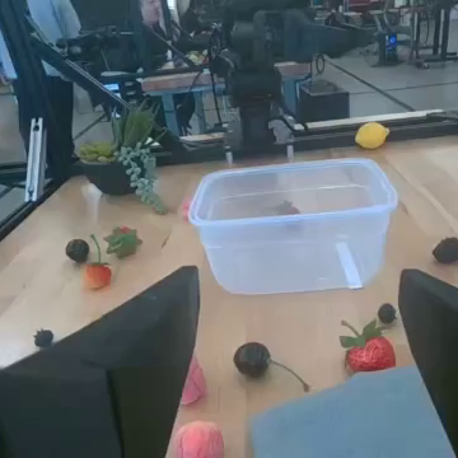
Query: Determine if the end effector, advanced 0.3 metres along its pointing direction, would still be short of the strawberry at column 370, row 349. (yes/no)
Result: No
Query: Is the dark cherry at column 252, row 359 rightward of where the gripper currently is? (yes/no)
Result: No
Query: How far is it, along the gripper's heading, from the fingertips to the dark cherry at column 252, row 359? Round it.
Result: 0.14 metres
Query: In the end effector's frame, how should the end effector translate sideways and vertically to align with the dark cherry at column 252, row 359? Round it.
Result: Left 0.02 metres and down 0.13 metres
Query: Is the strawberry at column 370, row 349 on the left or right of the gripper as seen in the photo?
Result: Right
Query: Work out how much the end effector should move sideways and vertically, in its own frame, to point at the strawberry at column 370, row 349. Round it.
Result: Right 0.06 metres and down 0.11 metres
